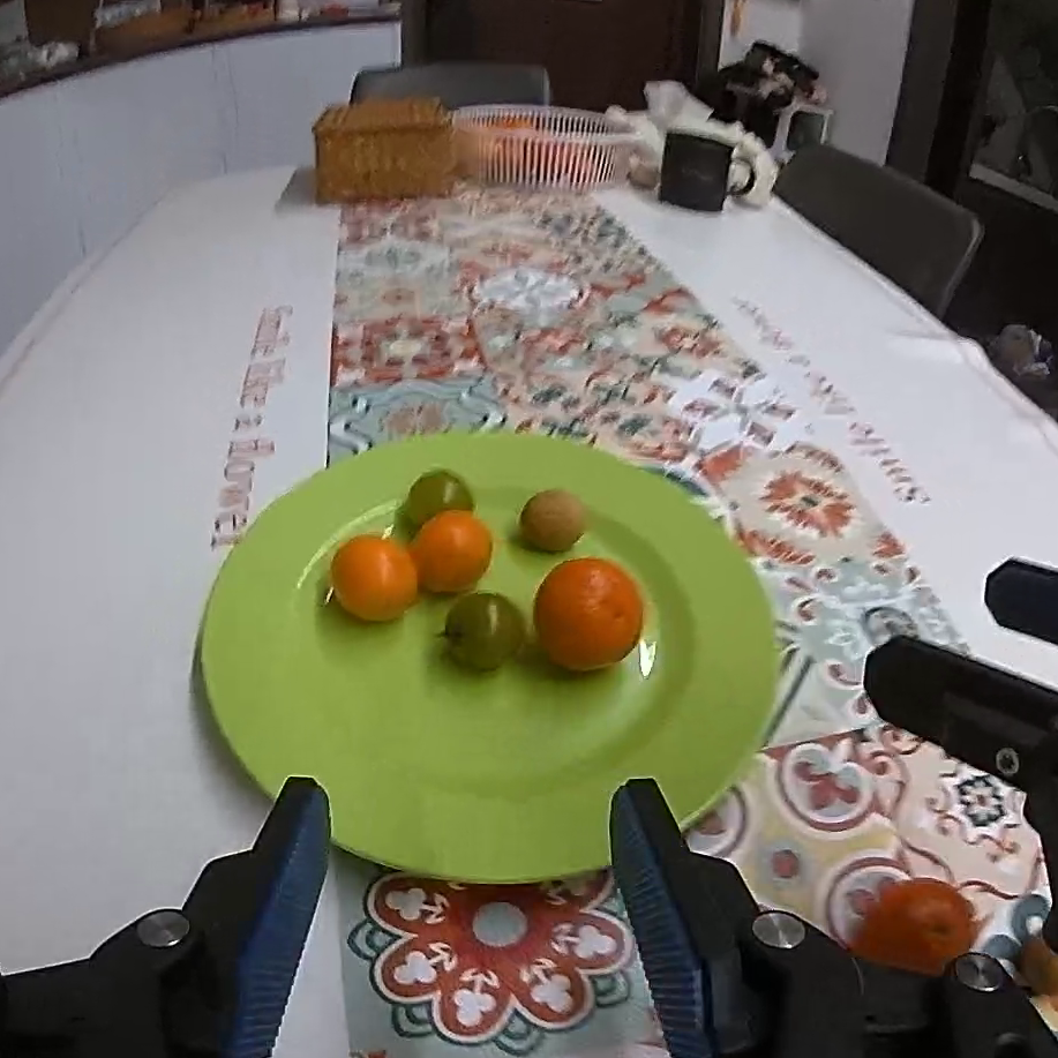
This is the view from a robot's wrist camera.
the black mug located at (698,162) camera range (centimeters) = 67.3
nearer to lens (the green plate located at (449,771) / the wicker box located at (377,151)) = green plate
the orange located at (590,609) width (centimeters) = 3.9
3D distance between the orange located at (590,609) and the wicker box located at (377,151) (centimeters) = 66.8
